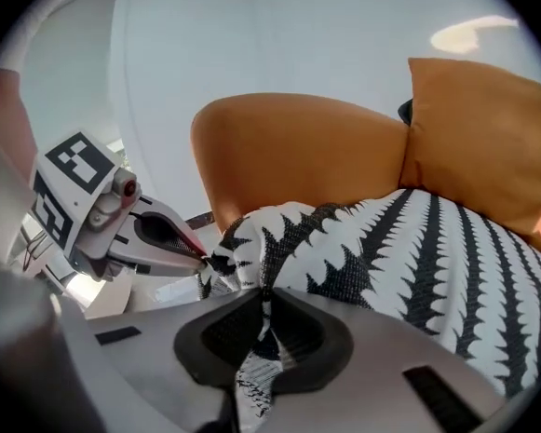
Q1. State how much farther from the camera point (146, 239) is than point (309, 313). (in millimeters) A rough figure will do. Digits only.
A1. 49

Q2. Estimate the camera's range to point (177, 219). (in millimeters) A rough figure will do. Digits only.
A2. 166

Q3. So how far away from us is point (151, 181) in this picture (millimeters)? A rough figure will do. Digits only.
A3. 732

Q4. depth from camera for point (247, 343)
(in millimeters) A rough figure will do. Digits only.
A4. 80

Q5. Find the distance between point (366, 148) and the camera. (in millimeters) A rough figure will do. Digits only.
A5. 180

